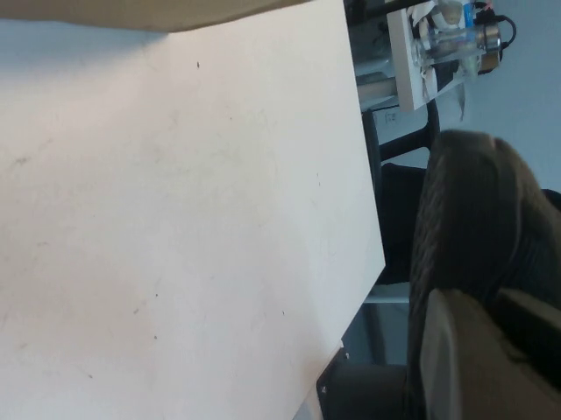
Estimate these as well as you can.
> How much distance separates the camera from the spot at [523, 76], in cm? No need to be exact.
I'd say 213 centimeters.
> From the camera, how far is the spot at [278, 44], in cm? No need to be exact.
52 centimeters.
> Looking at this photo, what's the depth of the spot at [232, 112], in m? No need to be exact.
About 0.43 meters.
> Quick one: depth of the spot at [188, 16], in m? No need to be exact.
0.31 meters or so.
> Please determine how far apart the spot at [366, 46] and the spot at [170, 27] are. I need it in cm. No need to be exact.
About 183 centimeters apart.
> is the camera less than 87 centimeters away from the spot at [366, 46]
No.
